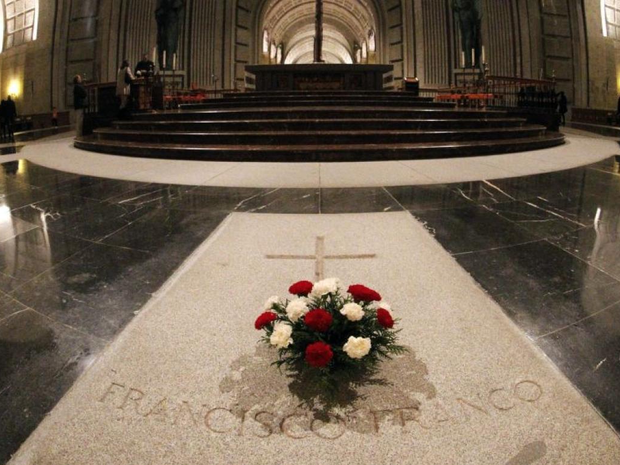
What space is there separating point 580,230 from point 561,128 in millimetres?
13556

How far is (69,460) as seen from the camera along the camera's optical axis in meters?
1.16

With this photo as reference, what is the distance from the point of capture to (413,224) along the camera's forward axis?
127 inches

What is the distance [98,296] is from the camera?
7.06 ft

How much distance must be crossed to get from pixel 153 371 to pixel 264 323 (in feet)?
1.42

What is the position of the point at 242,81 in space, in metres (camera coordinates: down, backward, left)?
(-7.38, -20.59, 3.25)

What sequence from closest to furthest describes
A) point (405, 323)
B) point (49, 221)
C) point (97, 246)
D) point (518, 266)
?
point (405, 323) → point (518, 266) → point (97, 246) → point (49, 221)

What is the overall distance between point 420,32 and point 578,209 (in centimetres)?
1805

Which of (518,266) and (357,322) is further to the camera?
(518,266)

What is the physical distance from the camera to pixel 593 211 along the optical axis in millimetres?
3549

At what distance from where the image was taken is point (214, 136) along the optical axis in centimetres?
788

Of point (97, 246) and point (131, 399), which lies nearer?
point (131, 399)

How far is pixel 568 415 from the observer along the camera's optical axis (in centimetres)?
124

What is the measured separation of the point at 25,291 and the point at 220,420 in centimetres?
157

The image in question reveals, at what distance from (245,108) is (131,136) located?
2784mm

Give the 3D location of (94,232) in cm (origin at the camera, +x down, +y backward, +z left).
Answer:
(0, -320, 161)

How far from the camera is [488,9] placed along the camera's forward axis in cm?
1789

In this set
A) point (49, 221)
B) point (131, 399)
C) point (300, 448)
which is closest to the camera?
point (300, 448)

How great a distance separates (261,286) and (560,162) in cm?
603

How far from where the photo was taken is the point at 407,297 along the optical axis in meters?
2.02

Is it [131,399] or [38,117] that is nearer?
[131,399]

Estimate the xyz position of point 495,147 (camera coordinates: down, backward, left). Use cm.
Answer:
(-152, -732, -329)

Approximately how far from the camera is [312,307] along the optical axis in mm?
1603
